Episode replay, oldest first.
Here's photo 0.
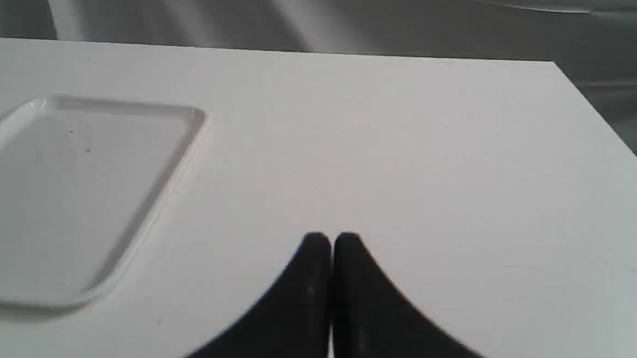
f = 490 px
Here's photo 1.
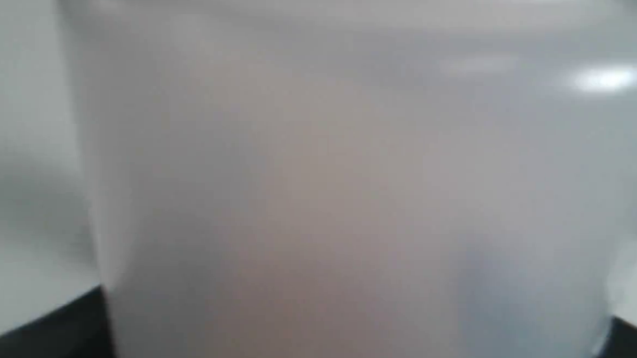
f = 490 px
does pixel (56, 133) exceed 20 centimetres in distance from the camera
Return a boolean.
true

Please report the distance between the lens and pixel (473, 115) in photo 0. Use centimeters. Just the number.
57.1

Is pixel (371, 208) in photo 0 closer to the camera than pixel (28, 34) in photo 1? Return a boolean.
true

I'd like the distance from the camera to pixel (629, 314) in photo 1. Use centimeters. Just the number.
44.7

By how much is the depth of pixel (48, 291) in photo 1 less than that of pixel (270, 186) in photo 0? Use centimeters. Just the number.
6.3

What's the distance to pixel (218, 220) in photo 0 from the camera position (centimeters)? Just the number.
39.0

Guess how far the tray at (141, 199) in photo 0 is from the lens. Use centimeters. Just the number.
40.4

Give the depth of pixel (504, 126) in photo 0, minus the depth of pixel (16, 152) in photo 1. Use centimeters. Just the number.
11.7

